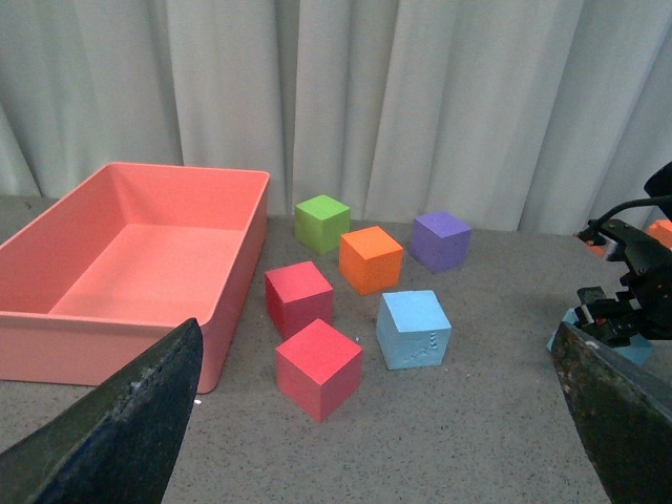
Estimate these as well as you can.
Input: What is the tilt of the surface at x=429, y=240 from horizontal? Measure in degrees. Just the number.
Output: 89
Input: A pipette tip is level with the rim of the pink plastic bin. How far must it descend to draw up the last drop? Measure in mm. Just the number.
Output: 98
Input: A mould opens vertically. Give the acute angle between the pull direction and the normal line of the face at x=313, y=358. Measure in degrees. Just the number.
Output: 2
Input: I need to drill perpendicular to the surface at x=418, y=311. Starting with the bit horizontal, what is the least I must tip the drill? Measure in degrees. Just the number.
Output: 88
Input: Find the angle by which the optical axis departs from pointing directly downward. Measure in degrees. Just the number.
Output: 58
